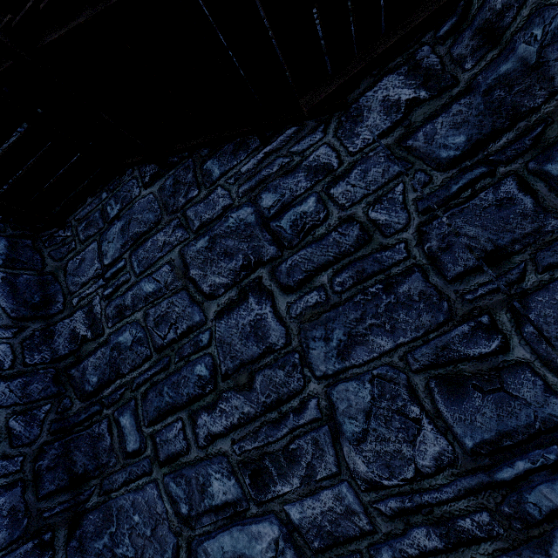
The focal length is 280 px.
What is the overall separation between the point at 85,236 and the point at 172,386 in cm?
269

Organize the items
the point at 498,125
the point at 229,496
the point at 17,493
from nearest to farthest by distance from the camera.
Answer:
the point at 498,125, the point at 229,496, the point at 17,493

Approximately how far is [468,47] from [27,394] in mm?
5798

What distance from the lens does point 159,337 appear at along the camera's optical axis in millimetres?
3201

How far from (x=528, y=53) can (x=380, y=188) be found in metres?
1.39

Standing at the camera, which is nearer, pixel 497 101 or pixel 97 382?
pixel 497 101

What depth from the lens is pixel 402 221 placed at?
2416 mm

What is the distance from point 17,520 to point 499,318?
15.3ft

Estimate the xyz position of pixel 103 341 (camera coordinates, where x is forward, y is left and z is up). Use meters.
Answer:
(3.54, 2.23, -0.79)

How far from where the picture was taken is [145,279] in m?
3.47

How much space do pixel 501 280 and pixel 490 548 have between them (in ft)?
5.83

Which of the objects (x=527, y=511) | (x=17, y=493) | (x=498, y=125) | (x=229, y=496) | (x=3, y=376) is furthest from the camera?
(x=3, y=376)

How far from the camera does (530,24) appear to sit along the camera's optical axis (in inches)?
80.9

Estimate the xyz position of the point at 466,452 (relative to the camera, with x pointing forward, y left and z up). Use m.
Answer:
(1.95, -1.30, -1.21)

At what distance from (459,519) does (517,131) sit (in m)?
2.89

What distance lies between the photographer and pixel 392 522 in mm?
2027

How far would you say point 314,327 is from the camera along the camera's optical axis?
2.53 metres

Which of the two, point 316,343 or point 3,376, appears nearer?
point 316,343

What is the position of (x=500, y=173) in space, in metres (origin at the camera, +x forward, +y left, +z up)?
(2.20, -1.75, 0.83)

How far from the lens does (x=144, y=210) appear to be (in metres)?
3.72

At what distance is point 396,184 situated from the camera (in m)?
2.50

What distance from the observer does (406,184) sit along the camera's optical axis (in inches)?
97.0

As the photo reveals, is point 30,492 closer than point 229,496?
No
